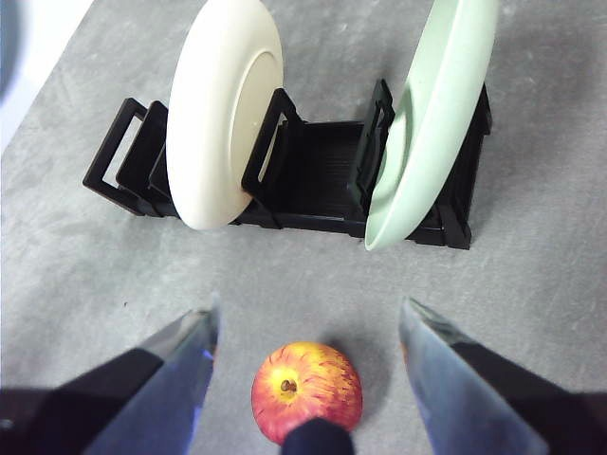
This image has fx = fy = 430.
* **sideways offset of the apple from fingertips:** 0.002 m left
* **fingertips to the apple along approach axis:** 0.105 m
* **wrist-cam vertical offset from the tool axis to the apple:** 0.120 m down
